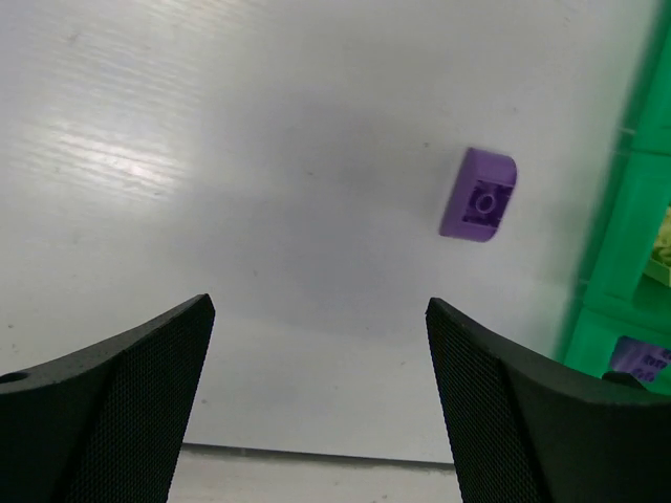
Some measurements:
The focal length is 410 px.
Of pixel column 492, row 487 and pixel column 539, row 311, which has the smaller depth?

pixel column 492, row 487

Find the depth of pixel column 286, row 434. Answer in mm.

348

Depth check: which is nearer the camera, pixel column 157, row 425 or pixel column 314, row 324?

pixel column 157, row 425

